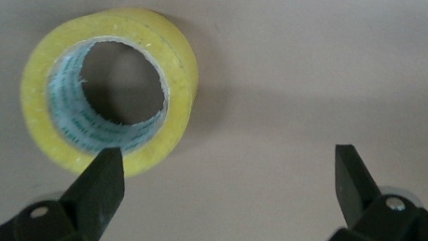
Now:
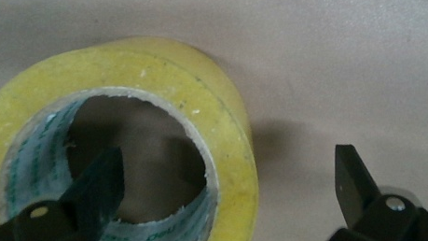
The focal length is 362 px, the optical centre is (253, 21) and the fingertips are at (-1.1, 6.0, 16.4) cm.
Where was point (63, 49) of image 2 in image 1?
[68, 19]
